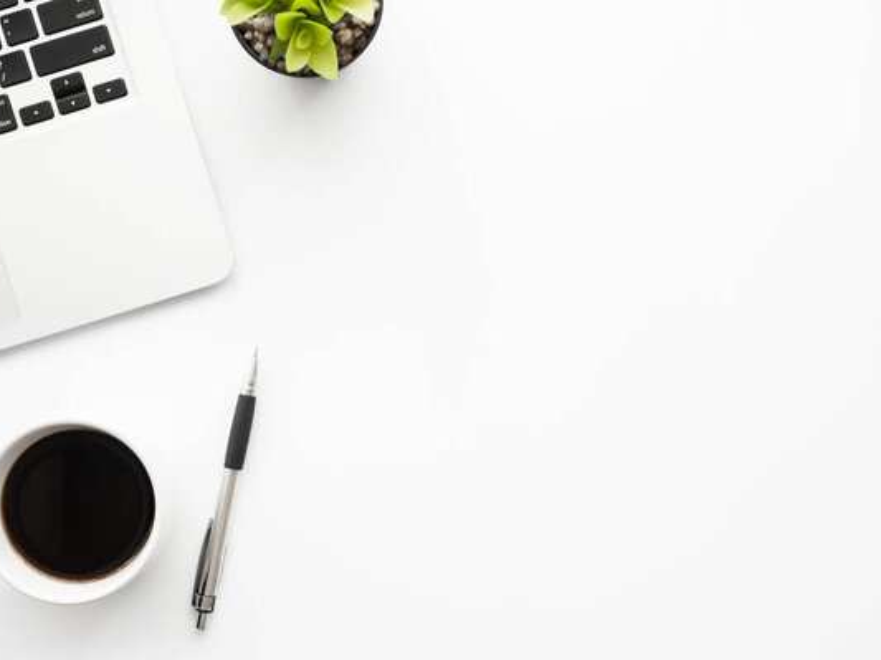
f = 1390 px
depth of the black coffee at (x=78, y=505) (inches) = 27.0
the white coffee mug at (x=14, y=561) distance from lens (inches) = 25.9
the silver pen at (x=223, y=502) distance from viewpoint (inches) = 27.4
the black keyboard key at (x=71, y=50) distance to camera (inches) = 26.1
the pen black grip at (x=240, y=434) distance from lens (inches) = 27.3
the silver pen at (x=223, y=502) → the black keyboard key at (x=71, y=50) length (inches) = 9.2
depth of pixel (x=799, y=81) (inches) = 28.4
